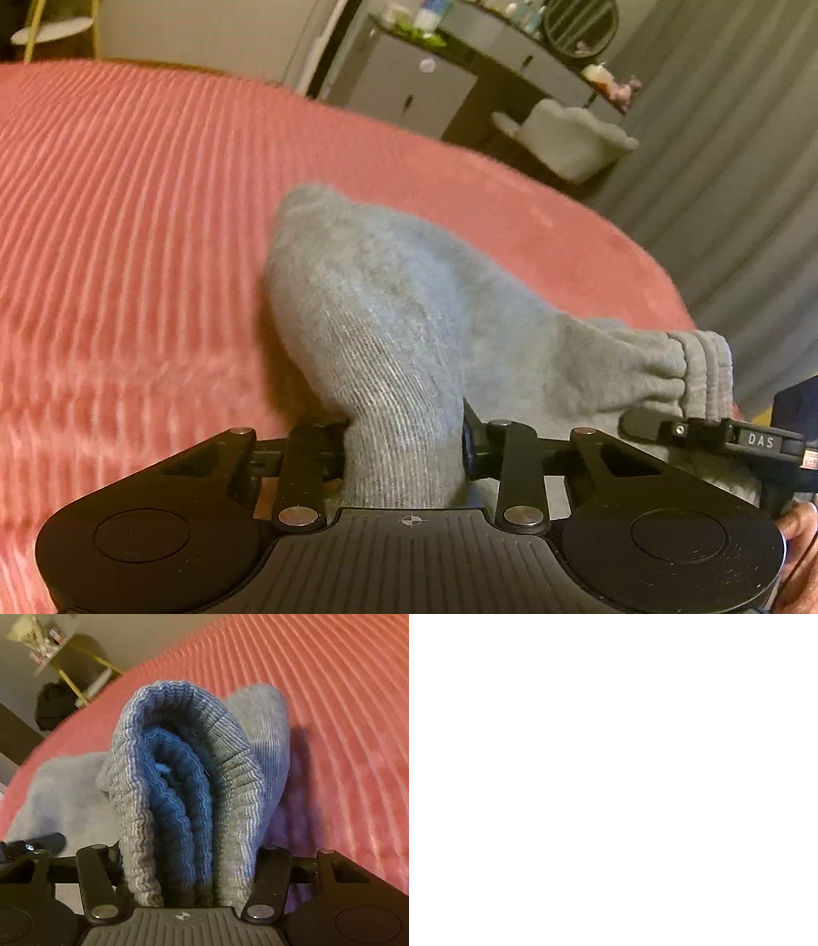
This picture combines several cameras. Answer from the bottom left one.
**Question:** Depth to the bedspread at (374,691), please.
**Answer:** 16.2 cm

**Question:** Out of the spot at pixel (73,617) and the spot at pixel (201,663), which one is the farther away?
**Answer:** The spot at pixel (73,617)

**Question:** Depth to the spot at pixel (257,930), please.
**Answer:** 5.4 cm

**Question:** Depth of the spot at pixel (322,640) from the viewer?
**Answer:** 22.3 cm

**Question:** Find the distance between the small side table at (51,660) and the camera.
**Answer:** 153.6 cm

